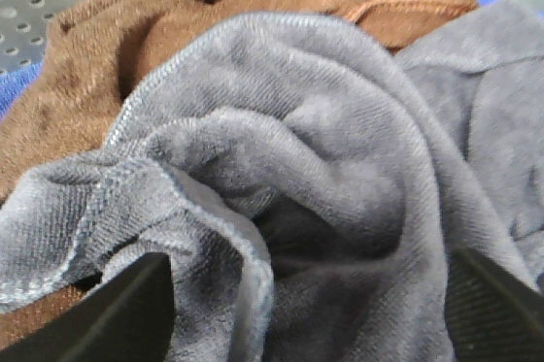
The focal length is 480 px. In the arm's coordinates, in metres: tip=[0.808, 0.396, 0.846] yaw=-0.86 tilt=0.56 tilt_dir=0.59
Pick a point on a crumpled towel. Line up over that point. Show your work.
Crumpled towel: pixel (321, 191)
Going straight down, the gripper lands at: (298, 277)
Offset right in the image ≈ 0.007 m
Offset up in the image ≈ 0.028 m
Image right, in the arm's axes = (cos(yaw), sin(yaw)) = (cos(-0.86), sin(-0.86)) = (0.652, -0.758)
Image up, in the arm's axes = (-sin(yaw), cos(yaw)) = (0.758, 0.652)
Move = offset right × image right + offset up × image up = 0.007 × (0.652, -0.758) + 0.028 × (0.758, 0.652) = (0.026, 0.013) m
Target = tip + move = (0.808, 0.396) + (0.026, 0.013) = (0.834, 0.409) m
Length of the move = √(0.026² + 0.013²) = 0.029 m
Already lined up (within 0.02 m)? 0.029 ≥ 0.02, so no
